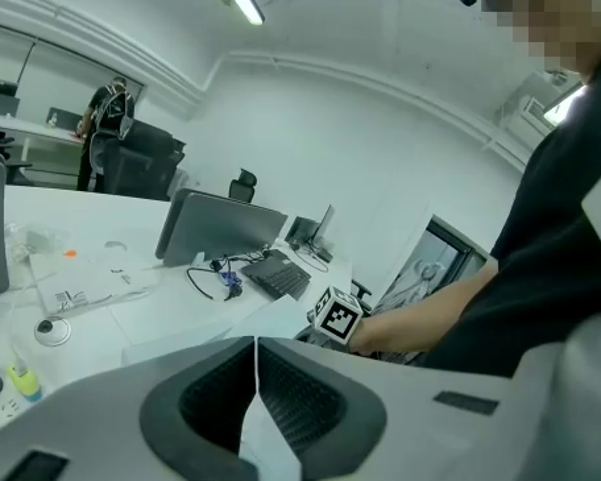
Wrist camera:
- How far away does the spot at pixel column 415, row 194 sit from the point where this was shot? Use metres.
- 2.32 meters
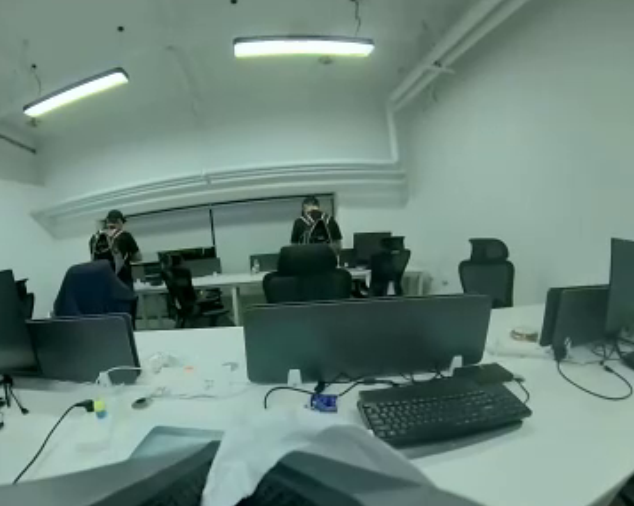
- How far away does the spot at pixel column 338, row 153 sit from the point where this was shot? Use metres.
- 3.58 meters
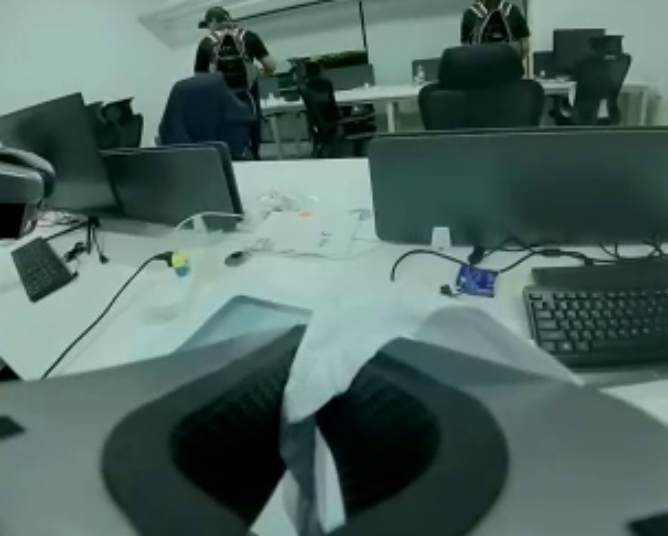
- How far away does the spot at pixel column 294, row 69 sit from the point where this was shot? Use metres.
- 2.16 meters
